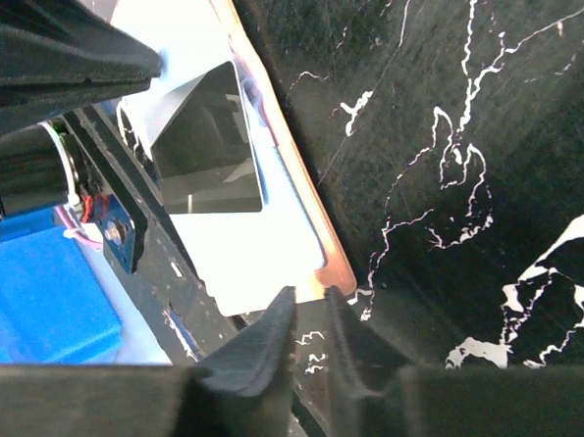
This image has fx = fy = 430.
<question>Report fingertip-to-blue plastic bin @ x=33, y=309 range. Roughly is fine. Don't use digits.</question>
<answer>three hundred fifty-five millimetres</answer>
